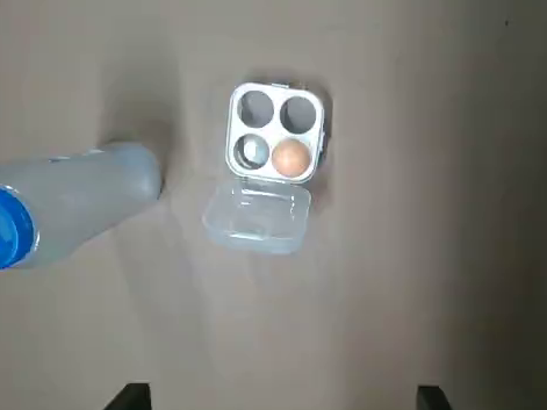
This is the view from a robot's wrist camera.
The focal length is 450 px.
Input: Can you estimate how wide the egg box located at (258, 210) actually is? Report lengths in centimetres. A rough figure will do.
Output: 10 centimetres
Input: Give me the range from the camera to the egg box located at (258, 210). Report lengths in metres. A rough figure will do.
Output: 0.48 metres
